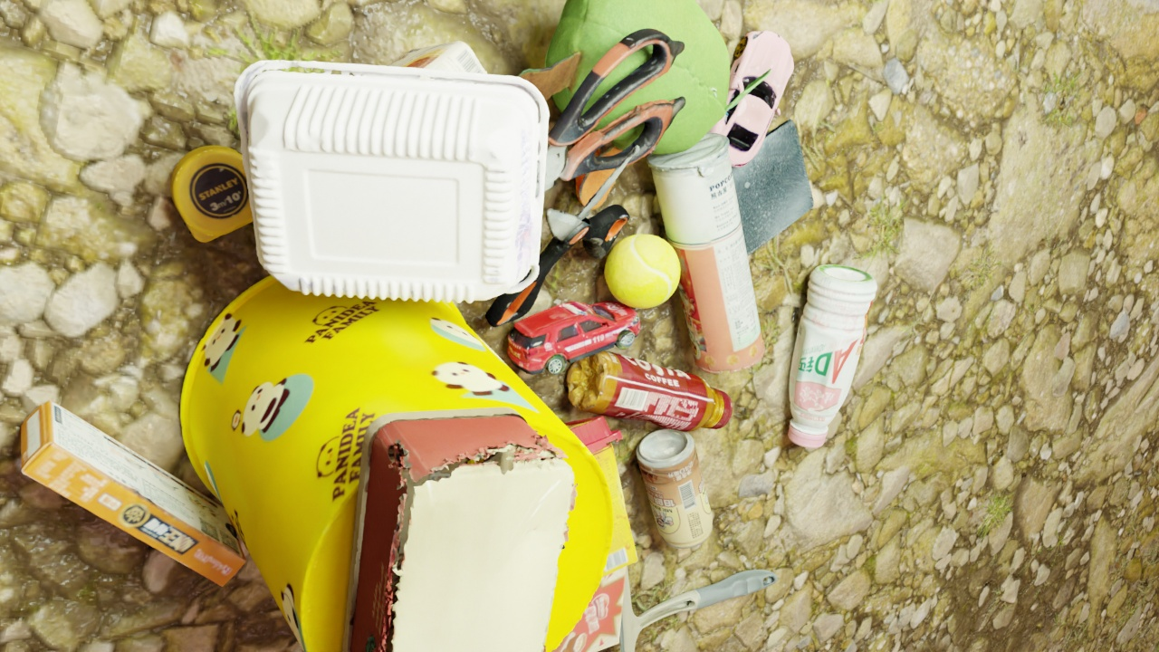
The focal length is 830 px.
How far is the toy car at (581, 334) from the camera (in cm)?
71.3
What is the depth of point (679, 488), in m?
0.804
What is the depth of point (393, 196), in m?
0.438
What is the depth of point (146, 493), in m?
0.542
